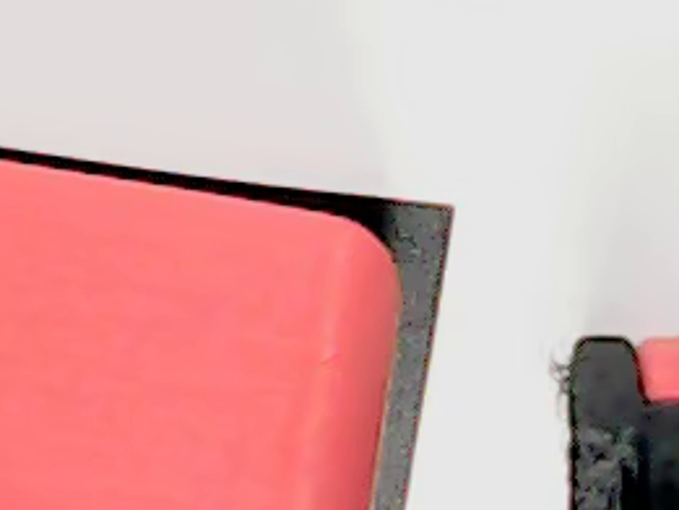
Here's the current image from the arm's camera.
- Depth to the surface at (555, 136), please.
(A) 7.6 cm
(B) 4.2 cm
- A
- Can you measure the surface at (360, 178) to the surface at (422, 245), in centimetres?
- 0.4 cm
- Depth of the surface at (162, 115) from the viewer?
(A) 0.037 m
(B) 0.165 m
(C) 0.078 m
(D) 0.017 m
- C
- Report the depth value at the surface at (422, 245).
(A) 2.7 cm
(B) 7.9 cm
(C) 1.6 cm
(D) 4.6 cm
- B
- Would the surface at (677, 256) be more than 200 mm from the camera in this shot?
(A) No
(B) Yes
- A
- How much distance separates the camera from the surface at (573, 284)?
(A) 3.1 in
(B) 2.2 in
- A
